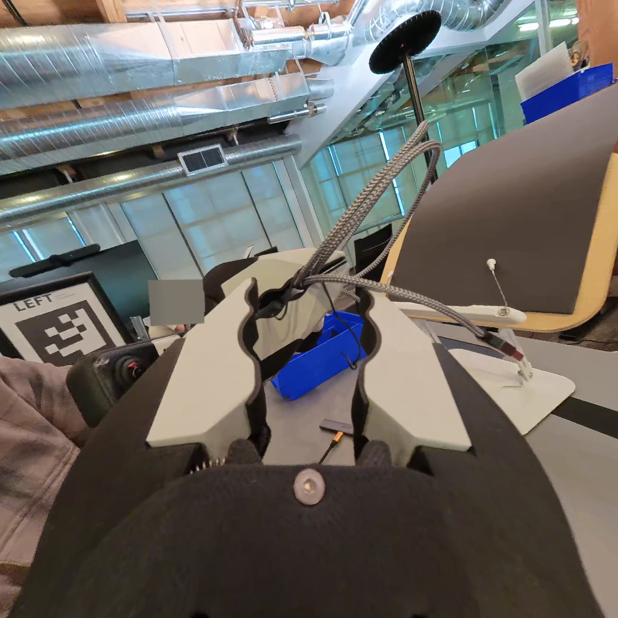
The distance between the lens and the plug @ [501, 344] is 0.285 m.
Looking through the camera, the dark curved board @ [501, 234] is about 0.382 m away.
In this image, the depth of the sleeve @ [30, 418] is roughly 0.306 m.
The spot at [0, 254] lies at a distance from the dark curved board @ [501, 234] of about 6.091 m.
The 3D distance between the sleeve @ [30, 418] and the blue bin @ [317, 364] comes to 0.492 m.
